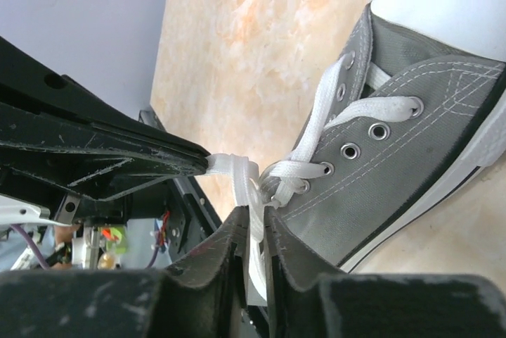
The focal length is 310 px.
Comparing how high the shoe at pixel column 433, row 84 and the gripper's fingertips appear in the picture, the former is higher.
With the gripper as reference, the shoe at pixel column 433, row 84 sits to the right.
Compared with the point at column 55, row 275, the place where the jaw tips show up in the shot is higher.
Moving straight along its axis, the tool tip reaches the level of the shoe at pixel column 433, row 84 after 23 millimeters.
